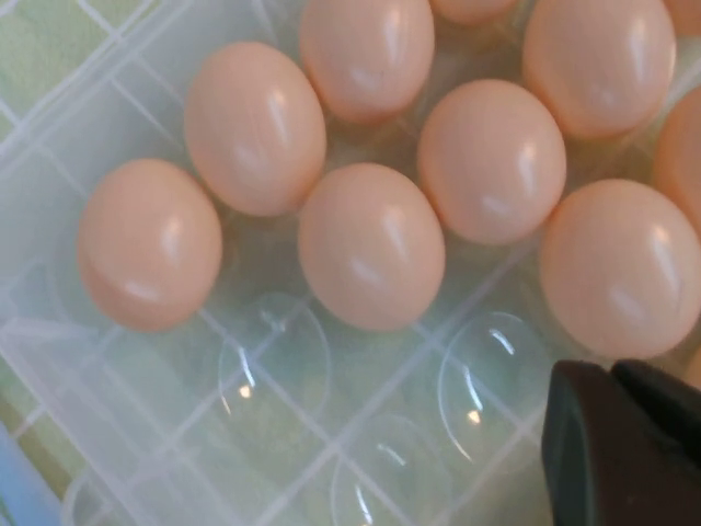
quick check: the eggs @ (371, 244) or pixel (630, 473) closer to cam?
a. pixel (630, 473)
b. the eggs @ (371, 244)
a.
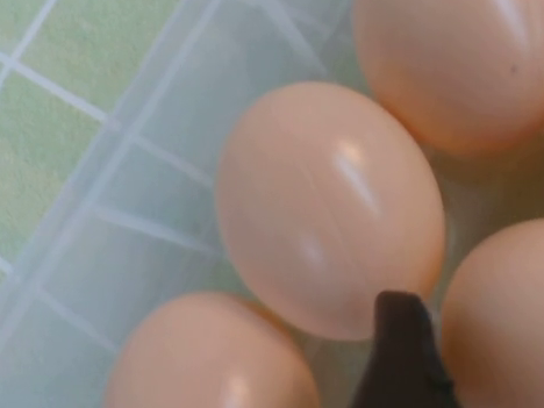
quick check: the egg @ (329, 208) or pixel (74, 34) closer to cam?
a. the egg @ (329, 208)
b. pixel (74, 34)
a.
